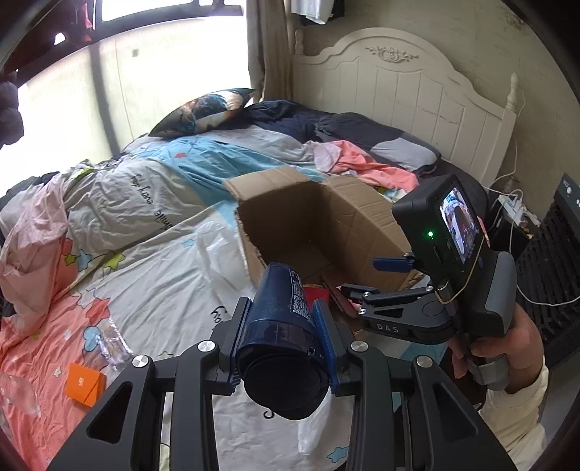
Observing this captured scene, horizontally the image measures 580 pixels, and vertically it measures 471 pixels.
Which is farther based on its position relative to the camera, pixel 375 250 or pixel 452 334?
pixel 375 250

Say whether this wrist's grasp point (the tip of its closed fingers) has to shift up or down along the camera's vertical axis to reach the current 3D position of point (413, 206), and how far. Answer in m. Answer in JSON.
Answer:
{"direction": "up", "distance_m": 0.059}

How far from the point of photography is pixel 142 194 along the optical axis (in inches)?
19.97

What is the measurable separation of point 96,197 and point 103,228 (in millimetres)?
94

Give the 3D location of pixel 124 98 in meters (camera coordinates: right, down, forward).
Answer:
(-0.891, -0.856, 0.810)

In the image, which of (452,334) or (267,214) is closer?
(452,334)

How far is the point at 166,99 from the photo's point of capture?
3.265ft

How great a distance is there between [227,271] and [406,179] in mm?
592

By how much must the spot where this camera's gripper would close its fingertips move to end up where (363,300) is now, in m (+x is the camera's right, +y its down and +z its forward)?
(0.076, 0.013, 0.063)

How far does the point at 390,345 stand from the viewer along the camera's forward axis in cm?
29.3

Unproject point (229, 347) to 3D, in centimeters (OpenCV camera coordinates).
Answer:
(-2.0, 3.7, 7.7)

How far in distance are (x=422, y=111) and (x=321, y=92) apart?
71.9 centimetres

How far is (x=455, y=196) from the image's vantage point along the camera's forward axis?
0.121 metres

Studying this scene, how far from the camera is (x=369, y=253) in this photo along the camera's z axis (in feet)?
1.107

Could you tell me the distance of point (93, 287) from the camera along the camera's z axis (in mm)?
402

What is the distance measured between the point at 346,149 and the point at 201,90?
1037 mm

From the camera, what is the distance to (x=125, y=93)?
794mm

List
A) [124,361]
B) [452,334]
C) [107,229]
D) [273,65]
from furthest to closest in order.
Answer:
[273,65]
[107,229]
[124,361]
[452,334]

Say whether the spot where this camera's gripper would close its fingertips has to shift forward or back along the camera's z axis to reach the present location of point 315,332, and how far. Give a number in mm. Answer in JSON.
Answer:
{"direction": "back", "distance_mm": 38}

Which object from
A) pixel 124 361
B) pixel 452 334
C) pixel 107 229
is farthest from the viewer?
pixel 107 229

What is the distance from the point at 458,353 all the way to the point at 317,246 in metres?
0.378

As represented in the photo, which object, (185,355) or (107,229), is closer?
(185,355)

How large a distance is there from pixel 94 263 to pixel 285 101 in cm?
92.7

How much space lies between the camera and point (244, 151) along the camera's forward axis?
65.2 cm

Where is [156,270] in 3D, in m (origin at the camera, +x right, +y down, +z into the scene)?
(-0.281, 0.049, 0.446)

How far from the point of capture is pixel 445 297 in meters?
0.112

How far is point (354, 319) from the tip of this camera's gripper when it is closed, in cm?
27.7
